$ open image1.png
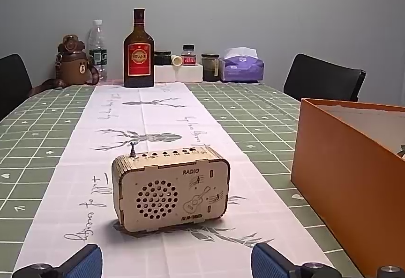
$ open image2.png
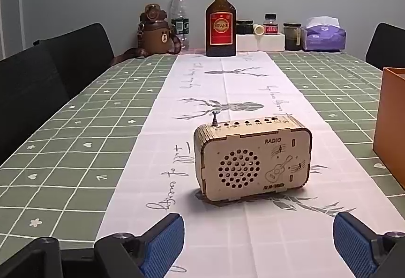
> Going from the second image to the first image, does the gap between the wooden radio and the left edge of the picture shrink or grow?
shrink
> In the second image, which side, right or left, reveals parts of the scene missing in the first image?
left
